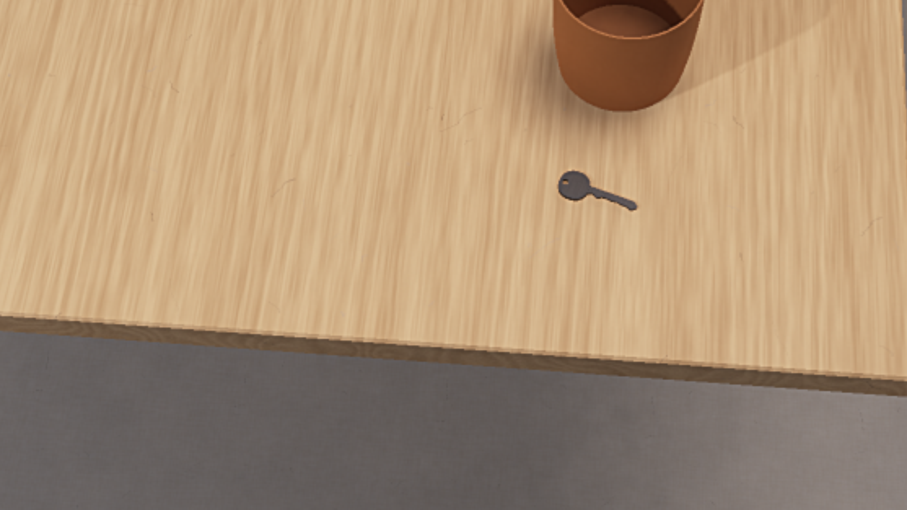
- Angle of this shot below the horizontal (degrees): 64
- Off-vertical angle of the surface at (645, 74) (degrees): 3
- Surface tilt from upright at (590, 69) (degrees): 3
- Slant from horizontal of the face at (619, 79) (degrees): 87
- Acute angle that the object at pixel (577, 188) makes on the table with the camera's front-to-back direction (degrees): 62
